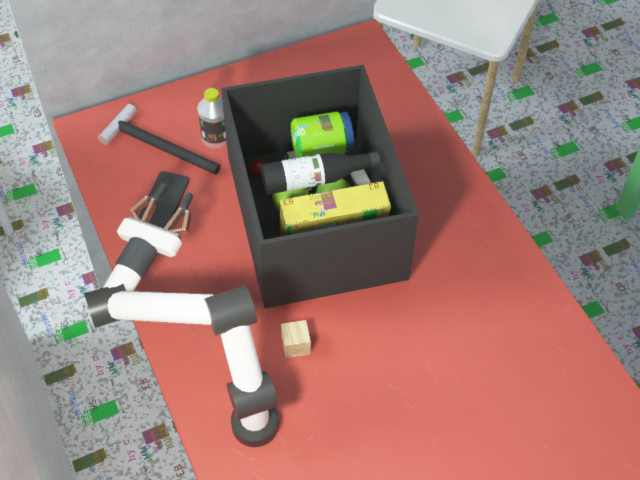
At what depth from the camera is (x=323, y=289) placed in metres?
1.976

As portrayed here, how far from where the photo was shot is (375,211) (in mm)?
1934

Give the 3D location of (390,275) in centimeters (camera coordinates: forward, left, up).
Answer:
(199.2, -14.1, -7.1)

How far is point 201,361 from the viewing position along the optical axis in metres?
1.912

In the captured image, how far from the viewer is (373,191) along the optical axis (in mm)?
1946

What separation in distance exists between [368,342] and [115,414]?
1087mm

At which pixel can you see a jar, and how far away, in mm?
(322, 134), 2040 mm

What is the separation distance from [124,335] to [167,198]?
2.913 feet

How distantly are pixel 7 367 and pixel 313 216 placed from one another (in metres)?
0.637

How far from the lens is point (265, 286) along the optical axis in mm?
1918

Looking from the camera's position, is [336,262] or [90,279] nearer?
[336,262]

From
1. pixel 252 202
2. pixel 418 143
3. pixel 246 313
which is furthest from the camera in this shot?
pixel 418 143

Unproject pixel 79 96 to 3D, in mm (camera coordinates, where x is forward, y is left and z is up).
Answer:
(2293, 552, 329)

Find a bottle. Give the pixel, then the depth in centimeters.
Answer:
(212, 119), 214.7 centimeters

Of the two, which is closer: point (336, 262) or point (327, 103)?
point (336, 262)

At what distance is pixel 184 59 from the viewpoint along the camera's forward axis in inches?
92.33

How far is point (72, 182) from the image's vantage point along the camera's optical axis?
250.1 centimetres

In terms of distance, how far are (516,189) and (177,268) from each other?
1524mm

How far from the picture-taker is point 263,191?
7.052 ft
